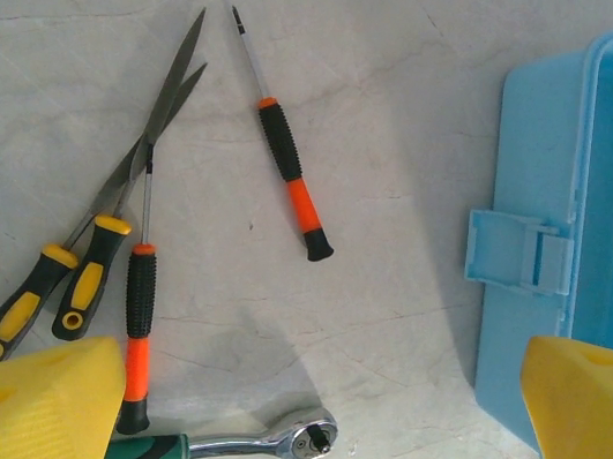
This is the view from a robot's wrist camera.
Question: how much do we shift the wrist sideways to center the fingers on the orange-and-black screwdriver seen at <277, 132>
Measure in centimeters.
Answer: left: 2.3 centimetres

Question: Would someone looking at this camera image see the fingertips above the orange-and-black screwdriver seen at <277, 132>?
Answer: no

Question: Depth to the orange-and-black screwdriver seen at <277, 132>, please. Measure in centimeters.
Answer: 24.5 centimetres

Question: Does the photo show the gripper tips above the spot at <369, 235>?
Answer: no

